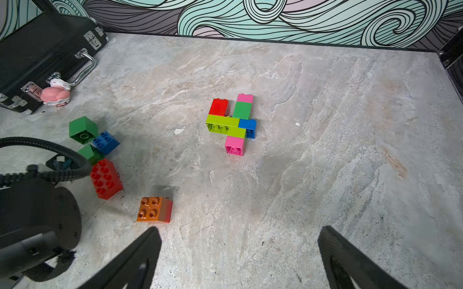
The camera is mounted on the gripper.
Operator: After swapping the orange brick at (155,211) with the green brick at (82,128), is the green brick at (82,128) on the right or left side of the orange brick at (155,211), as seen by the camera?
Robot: Right
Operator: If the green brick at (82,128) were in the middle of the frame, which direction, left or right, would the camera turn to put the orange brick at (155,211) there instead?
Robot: Right
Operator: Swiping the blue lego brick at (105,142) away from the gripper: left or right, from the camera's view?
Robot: Left
